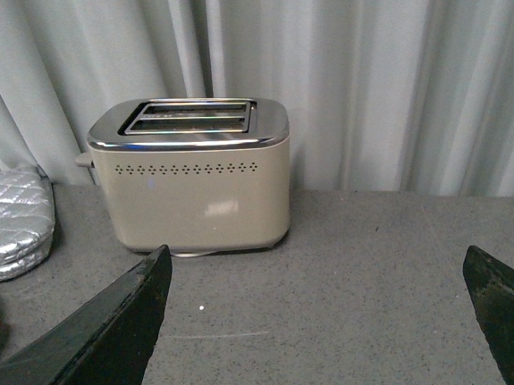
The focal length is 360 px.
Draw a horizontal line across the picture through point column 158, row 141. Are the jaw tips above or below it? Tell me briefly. The jaw tips appear below point column 158, row 141 in the picture.
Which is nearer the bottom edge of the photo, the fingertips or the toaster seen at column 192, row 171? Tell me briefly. The fingertips are nearer the bottom of the photo than the toaster seen at column 192, row 171.
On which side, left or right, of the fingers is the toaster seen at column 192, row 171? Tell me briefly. Left!
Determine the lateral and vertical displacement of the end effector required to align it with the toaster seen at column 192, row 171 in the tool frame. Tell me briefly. Move the gripper 0.114m left and 0.137m down.
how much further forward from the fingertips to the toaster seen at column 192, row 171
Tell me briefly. About 0.291m, forward only.
